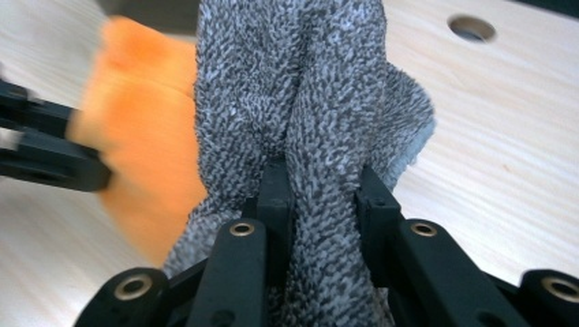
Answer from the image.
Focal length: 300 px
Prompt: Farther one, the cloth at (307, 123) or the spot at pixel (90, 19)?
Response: The spot at pixel (90, 19).

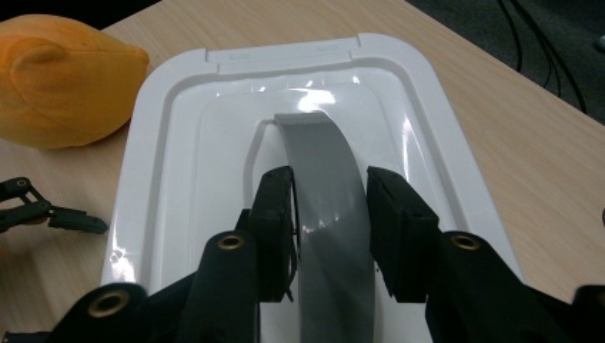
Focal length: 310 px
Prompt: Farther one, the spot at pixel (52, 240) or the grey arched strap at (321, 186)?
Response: The spot at pixel (52, 240).

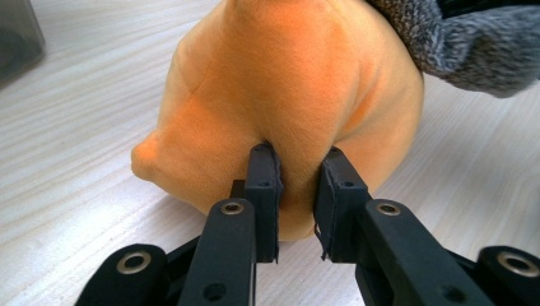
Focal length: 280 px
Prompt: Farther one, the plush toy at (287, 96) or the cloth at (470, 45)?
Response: The cloth.

